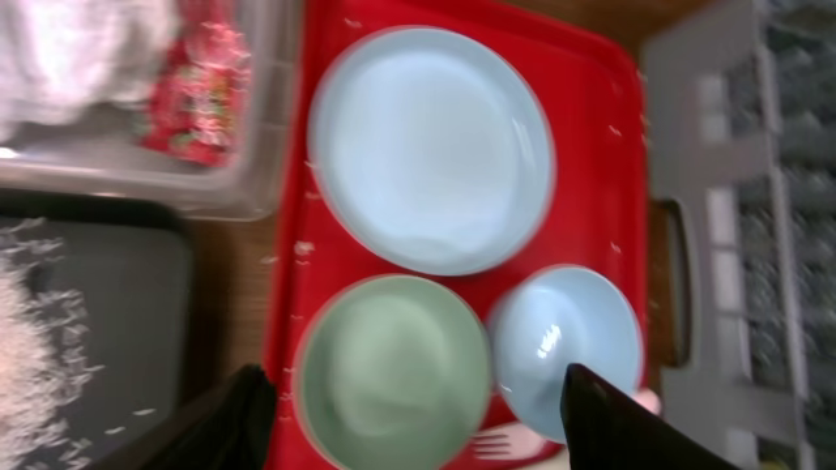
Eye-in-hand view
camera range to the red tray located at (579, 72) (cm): 38.1
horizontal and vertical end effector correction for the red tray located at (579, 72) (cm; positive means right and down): (+14.4, -3.8)
